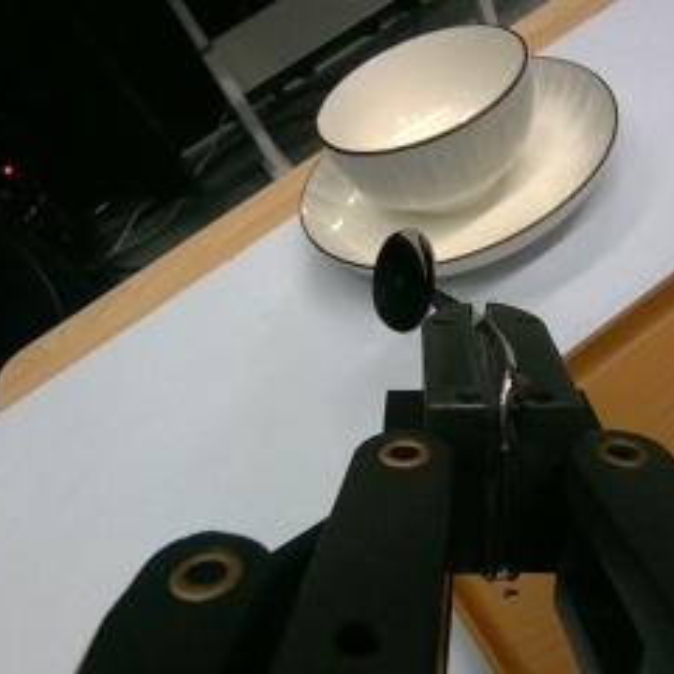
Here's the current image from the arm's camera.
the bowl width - 9.7 cm
